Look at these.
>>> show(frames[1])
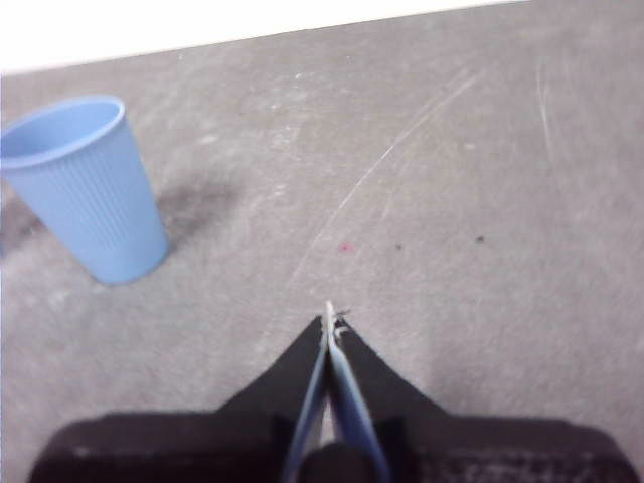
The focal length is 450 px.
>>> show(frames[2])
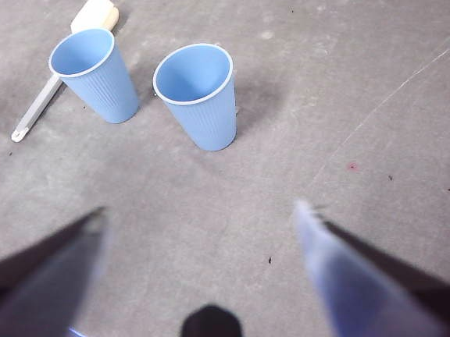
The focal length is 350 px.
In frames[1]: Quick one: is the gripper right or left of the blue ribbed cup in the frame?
Right.
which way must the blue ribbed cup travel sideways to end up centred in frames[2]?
Right.
